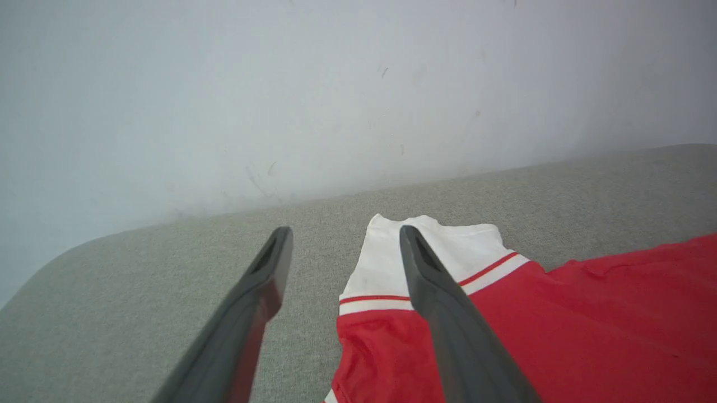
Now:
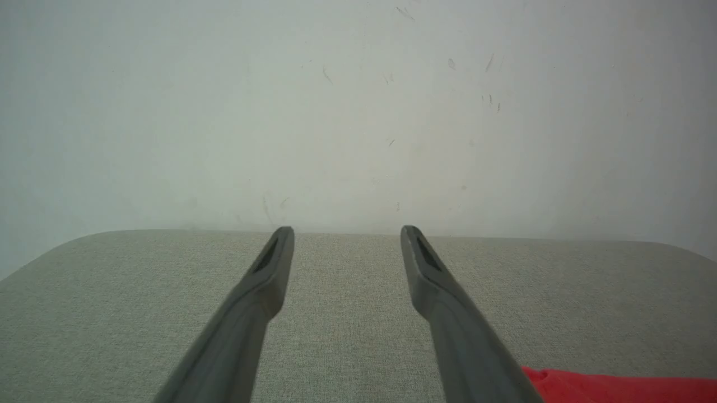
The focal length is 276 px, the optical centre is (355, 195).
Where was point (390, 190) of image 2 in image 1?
[390, 133]
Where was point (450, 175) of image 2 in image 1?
[458, 102]
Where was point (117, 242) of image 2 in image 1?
[94, 256]
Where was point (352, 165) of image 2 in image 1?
[341, 112]
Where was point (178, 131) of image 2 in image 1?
[123, 111]
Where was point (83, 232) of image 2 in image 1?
[68, 240]
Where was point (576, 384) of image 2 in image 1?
[652, 357]
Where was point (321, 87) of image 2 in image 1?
[280, 16]
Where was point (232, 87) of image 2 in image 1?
[167, 40]
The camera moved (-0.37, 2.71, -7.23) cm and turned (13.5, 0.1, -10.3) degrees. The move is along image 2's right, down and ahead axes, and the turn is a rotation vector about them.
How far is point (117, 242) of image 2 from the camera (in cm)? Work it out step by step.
In image 1: (94, 256)
Lens distortion: too large to triangulate
Estimated depth ≈ 39.0 cm
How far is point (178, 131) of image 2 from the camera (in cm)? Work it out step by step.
In image 1: (123, 111)
Lens distortion: too large to triangulate
Estimated depth ≈ 48.4 cm
